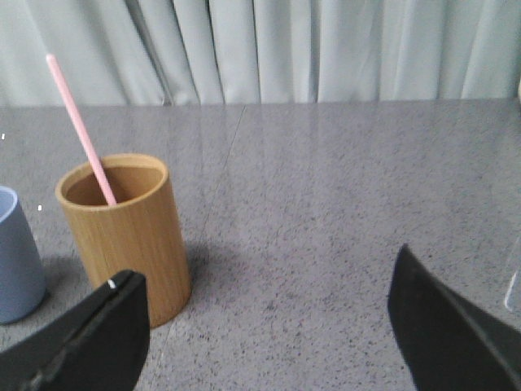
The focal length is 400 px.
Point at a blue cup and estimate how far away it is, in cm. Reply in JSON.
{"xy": [15, 256], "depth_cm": 33.2}
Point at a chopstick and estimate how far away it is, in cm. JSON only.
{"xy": [80, 127], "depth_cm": 32.7}
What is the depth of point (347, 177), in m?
0.532
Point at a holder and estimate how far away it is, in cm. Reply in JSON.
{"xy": [125, 234], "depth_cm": 28.7}
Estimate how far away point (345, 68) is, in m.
0.725
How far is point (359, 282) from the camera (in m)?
0.377
